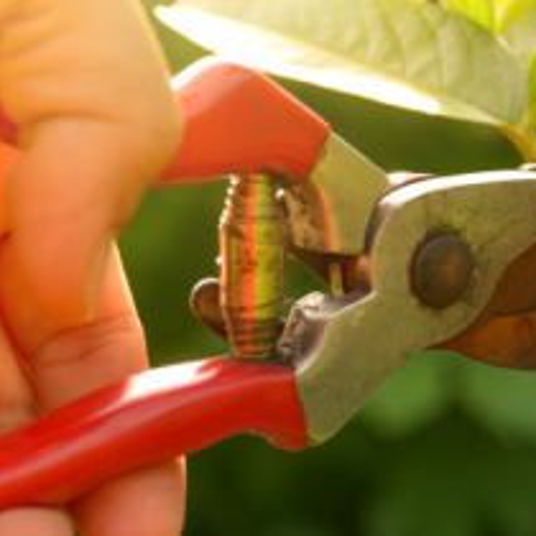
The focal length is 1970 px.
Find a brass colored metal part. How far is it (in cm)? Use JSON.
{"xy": [386, 289], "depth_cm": 36.9}
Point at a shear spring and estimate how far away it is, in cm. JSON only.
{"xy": [251, 266], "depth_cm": 35.7}
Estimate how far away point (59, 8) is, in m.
0.316
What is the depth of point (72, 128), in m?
0.317
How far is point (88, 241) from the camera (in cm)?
32.1
